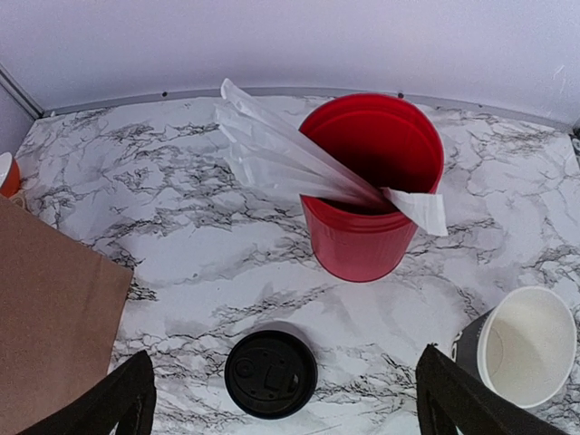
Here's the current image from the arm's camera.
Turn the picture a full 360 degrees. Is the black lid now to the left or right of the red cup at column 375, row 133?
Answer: Left
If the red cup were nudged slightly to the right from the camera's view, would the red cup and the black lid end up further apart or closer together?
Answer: Further apart
